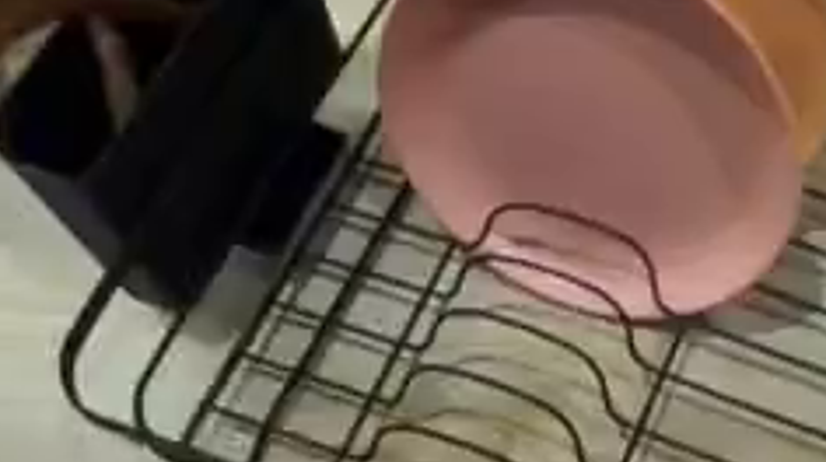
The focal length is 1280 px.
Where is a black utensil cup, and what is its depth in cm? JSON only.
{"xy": [187, 183], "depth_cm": 49.8}
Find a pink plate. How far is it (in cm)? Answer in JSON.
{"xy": [575, 89], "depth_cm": 50.1}
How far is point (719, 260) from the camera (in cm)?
52.1
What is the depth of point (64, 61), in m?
0.485
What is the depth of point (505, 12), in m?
0.488
